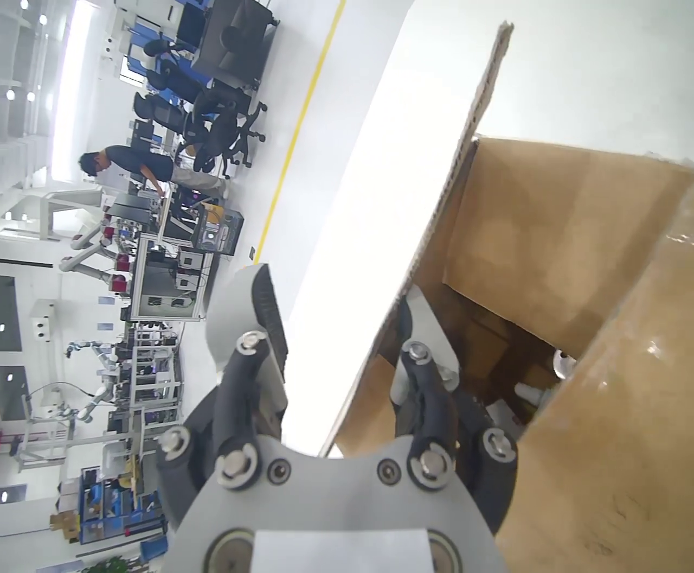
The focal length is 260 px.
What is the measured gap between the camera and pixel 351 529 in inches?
1.97

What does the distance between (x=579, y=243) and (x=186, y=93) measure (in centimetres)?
346.6

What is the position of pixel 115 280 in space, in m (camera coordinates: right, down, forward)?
(-3.034, -0.125, 3.409)

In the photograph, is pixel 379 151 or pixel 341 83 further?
pixel 341 83

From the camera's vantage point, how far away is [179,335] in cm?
522.5

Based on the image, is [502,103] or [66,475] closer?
[502,103]

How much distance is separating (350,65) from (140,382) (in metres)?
5.763

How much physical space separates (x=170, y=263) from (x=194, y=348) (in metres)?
1.449

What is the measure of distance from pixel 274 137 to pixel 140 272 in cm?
241.0

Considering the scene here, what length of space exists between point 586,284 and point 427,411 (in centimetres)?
15.1

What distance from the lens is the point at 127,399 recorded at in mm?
4426

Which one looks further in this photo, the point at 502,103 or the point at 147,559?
the point at 147,559

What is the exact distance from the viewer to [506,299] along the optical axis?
19.5cm

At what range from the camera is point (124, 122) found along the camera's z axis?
4.504 meters

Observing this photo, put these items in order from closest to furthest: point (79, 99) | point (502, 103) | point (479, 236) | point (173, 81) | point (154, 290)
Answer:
point (479, 236) < point (502, 103) < point (173, 81) < point (154, 290) < point (79, 99)

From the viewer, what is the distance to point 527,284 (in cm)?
18.0

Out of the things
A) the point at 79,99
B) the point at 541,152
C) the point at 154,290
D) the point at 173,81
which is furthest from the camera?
the point at 79,99

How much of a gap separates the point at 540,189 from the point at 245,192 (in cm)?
325.2

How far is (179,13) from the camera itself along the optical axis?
8.511 feet

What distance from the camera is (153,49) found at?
8.494ft

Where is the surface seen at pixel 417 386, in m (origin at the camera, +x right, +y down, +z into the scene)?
(0.026, 0.031, 0.082)

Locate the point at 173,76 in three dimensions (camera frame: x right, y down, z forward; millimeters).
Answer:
(-1571, -2034, 2316)

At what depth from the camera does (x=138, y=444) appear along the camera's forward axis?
4360mm
